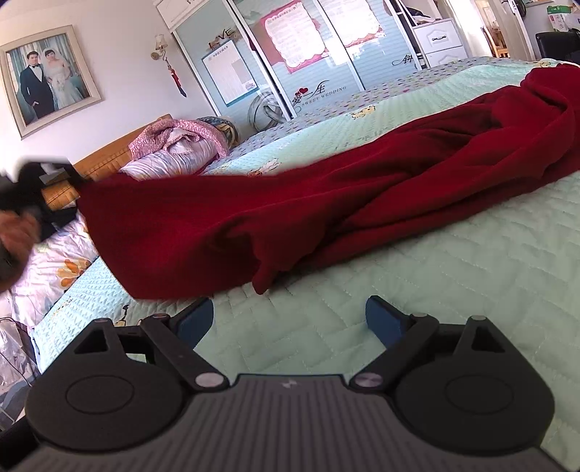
camera-to-surface at 381,323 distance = 0.3 ft
camera depth of the surface at 163,80 = 6.3 ft
the surface at 191,94–the surface at 304,40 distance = 3.8 ft
farther from lens, the surface at 191,94 or the surface at 201,121 = the surface at 191,94
the surface at 95,170 z distance from camera = 4.2 ft
the surface at 452,174 z distance from camera = 0.5 ft
depth at the surface at 304,40 = 6.0 ft
